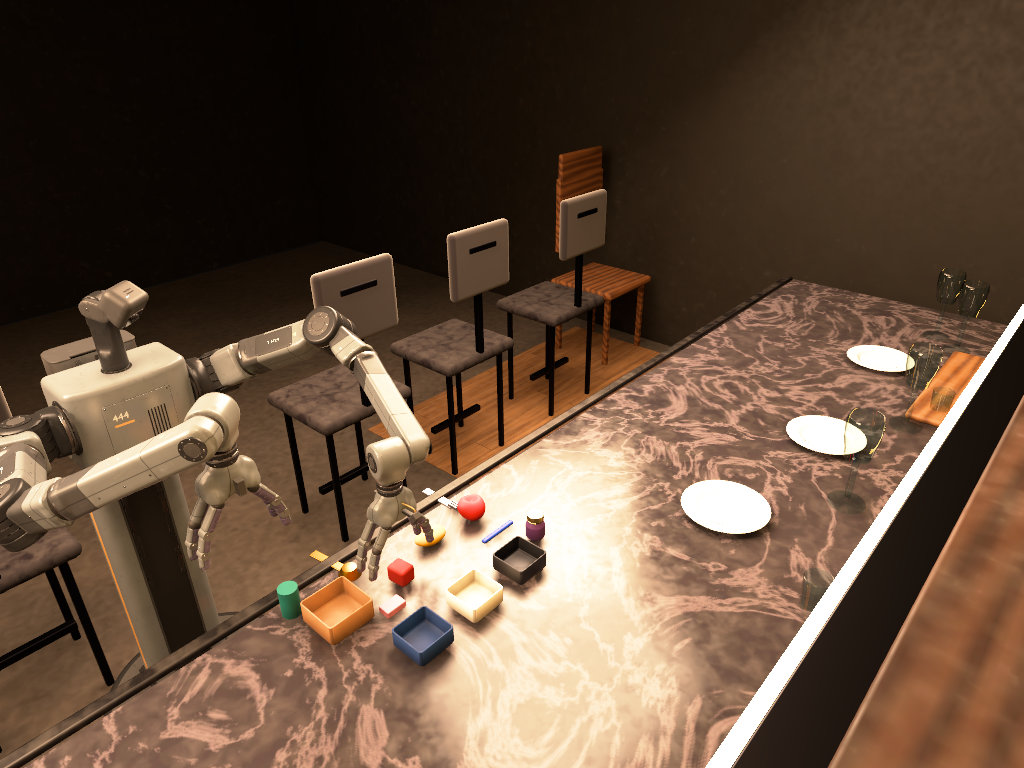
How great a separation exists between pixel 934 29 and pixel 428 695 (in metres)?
3.776

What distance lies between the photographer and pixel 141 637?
7.033 ft

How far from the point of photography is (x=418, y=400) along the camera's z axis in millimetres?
4432

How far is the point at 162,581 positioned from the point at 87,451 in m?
0.628

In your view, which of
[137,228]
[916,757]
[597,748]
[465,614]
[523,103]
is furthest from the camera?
[137,228]

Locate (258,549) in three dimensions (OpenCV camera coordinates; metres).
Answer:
(-1.150, 0.751, 3.210)

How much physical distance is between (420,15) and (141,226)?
302.9 centimetres

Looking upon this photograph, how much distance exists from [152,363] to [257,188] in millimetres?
5742

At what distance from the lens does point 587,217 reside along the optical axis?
148.26 inches

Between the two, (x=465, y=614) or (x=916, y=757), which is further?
(x=465, y=614)

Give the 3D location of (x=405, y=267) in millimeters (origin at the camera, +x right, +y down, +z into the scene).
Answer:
(-1020, -1116, 6781)

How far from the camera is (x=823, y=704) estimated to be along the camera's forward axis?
59.7cm

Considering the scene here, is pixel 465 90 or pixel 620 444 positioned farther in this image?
pixel 465 90

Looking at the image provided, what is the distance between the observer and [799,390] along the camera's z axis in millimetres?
2569

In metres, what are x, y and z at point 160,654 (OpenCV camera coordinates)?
(-1.088, 0.837, 2.191)

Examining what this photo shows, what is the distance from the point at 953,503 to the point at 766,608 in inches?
34.87

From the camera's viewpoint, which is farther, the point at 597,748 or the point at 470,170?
the point at 470,170

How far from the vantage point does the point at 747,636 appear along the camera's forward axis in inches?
61.53

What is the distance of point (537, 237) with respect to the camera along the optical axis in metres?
5.574

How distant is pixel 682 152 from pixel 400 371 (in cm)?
232.5

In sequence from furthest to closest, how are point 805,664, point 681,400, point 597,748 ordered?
point 681,400, point 597,748, point 805,664

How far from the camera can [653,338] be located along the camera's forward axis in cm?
517.2

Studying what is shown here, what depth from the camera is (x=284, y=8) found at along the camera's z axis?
21.633 feet
